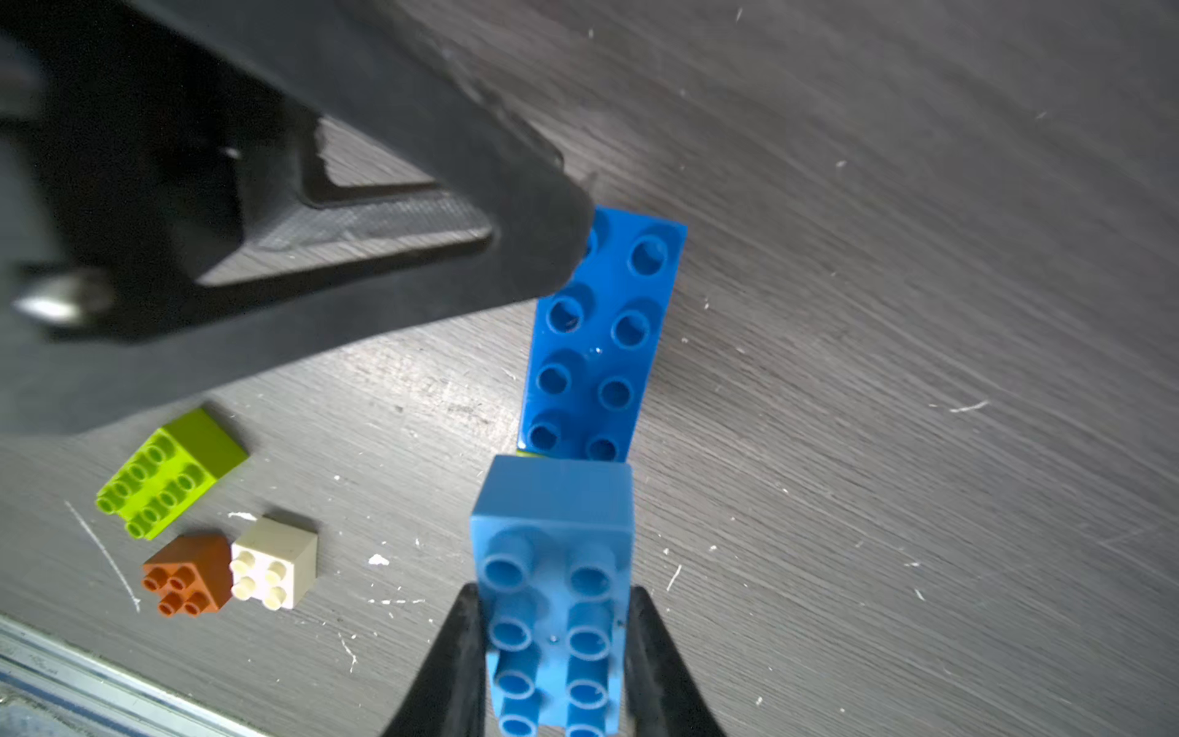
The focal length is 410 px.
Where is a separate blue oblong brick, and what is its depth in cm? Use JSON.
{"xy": [599, 323], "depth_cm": 9.6}
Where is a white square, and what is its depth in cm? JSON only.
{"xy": [272, 564], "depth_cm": 19.9}
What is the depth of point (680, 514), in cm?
18.6
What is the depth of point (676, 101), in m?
0.133
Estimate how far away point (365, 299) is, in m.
0.066
